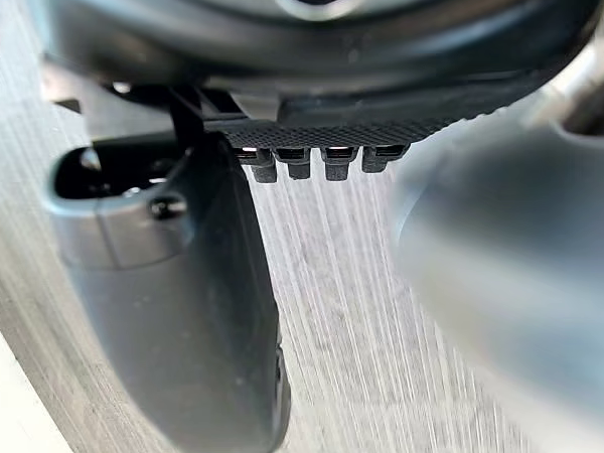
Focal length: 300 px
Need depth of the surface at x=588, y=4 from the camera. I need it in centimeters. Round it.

Approximately 5 centimeters.

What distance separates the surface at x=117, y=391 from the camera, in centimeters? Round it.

105 centimeters or so.

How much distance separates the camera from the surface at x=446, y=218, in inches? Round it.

6 inches.

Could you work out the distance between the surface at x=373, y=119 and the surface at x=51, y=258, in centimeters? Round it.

Approximately 117 centimeters.

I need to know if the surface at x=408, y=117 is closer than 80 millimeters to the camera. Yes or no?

Yes.

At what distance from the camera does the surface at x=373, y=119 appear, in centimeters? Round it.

I'd say 6 centimeters.

